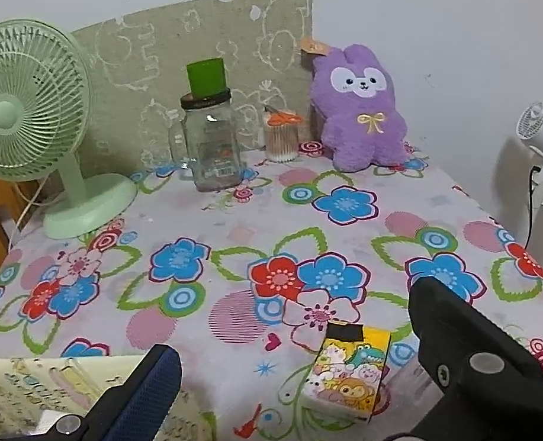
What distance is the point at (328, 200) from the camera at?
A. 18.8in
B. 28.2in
A.
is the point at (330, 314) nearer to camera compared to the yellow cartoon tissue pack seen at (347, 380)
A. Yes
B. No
B.
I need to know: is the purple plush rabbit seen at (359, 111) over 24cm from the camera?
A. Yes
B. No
A.
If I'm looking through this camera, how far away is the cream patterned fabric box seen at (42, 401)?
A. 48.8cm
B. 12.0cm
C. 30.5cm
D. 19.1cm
D.
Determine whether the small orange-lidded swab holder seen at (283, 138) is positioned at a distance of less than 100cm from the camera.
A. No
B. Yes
B.
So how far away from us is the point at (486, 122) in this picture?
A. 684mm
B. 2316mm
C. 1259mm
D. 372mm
A.
